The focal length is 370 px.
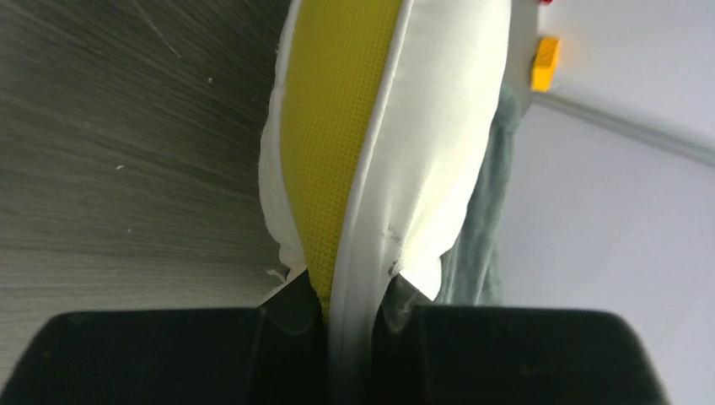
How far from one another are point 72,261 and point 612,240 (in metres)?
0.965

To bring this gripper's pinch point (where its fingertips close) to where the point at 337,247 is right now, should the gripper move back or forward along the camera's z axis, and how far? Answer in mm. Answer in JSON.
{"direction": "back", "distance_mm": 61}

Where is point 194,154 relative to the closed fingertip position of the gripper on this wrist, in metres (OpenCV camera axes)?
(-0.104, -0.051, 0.089)

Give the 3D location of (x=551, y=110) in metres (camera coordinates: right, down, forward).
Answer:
(0.493, -0.239, 0.920)

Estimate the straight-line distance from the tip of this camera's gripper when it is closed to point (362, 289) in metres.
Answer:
0.060

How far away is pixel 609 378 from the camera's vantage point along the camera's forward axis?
3.0 cm

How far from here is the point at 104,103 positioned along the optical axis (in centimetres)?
18.3

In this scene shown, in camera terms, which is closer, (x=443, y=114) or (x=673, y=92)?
(x=443, y=114)

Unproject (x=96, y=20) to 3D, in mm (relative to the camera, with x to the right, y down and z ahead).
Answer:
(-119, -84, 164)

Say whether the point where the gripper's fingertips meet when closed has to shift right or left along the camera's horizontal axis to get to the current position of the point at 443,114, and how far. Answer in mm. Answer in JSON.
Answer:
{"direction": "right", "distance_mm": 26}

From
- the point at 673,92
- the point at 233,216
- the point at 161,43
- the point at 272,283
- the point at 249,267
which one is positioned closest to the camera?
the point at 161,43

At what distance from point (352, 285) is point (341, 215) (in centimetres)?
1.7

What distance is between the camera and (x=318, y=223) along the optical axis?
9.1 centimetres

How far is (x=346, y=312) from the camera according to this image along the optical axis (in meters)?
0.084

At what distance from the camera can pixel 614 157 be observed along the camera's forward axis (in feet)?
2.777

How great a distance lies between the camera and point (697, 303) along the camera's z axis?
744mm

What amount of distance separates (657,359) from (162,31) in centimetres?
101.0

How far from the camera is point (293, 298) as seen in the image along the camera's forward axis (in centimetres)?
8.4

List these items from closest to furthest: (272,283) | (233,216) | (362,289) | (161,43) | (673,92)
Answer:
1. (362,289)
2. (161,43)
3. (233,216)
4. (272,283)
5. (673,92)

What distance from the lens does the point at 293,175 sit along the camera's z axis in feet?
0.315

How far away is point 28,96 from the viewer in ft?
0.522

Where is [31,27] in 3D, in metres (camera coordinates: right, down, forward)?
(-0.135, -0.074, 0.150)

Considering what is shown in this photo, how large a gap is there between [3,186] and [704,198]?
1.084 m

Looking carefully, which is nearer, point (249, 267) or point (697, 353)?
point (249, 267)

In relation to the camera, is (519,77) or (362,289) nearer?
(362,289)

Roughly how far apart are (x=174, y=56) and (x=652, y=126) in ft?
3.218

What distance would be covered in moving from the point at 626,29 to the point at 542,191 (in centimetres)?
39.2
